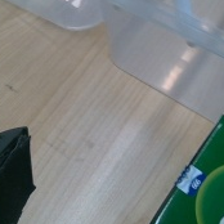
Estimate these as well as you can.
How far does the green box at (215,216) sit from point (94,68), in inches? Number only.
7.2
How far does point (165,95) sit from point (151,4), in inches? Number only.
3.9
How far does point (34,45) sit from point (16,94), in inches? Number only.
2.3
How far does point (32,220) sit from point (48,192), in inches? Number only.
1.0
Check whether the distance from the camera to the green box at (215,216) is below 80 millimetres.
No
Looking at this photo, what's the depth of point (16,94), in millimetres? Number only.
273
